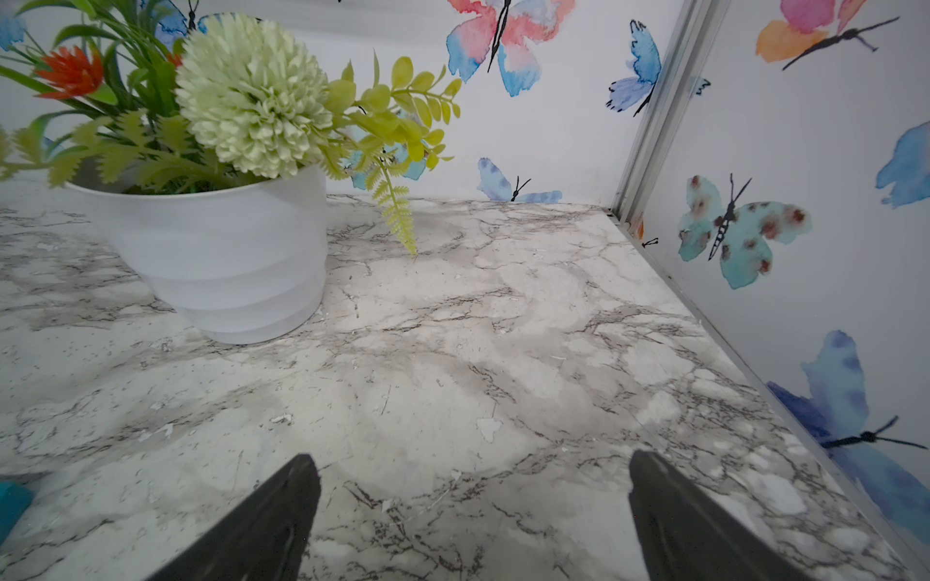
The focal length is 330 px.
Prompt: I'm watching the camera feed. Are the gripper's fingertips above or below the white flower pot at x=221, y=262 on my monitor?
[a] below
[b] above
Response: a

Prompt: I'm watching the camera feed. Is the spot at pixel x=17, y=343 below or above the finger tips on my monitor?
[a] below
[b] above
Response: b

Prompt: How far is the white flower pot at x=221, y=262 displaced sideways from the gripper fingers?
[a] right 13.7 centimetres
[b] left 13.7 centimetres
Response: b

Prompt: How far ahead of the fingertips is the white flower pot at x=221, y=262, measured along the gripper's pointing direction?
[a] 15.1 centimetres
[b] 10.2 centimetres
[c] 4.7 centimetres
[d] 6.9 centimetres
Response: b

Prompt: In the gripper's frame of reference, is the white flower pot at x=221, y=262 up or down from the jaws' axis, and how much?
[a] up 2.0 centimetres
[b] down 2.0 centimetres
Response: a

